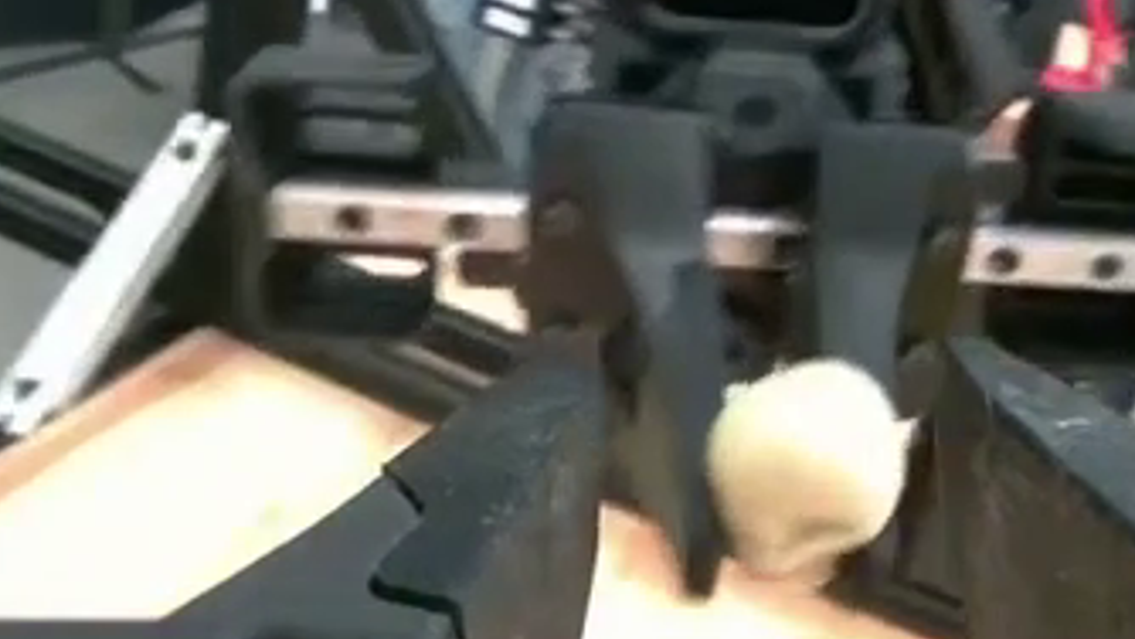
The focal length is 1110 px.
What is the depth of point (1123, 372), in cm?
22.3
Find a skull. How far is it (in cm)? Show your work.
Pixel: (803, 457)
Opposite edges: (726, 532), (883, 387)
Size in the image = √((883 − 726)² + (532 − 387)²) = 214 px
Physical size ≈ 2.6 cm
Depth = focal length × physical size ÷ size in the image = 1110 × 2.6 ÷ 214 = 13.5 cm
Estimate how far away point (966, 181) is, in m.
0.186
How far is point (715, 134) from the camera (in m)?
0.198
